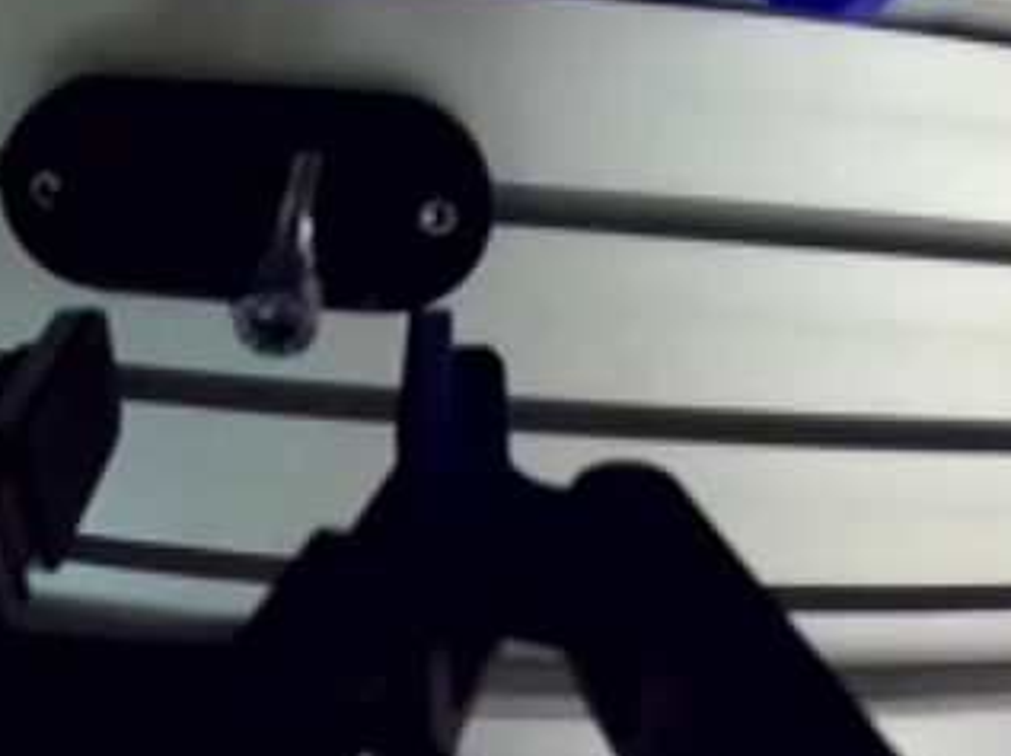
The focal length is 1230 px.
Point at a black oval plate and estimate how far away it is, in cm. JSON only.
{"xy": [141, 173], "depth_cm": 24.4}
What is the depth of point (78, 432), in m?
0.157
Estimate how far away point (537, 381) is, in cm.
27.1
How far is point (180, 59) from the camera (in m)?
0.247
